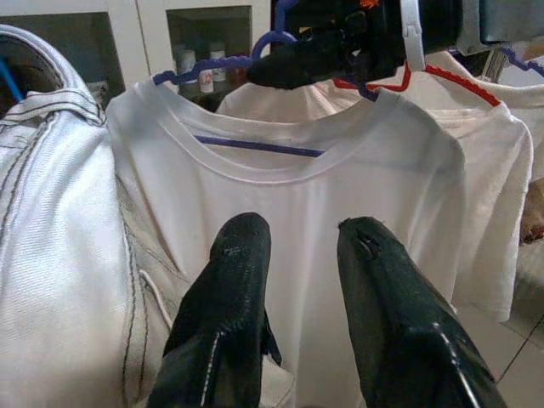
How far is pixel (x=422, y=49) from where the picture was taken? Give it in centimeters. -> 20.4
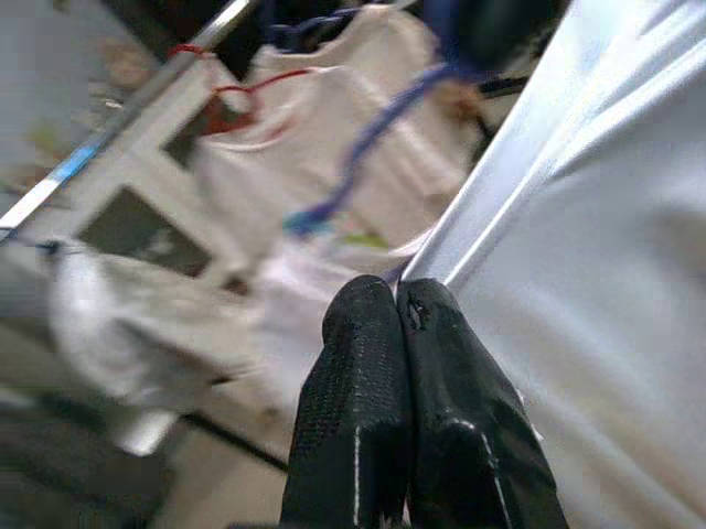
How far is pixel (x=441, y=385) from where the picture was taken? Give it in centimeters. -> 6.2
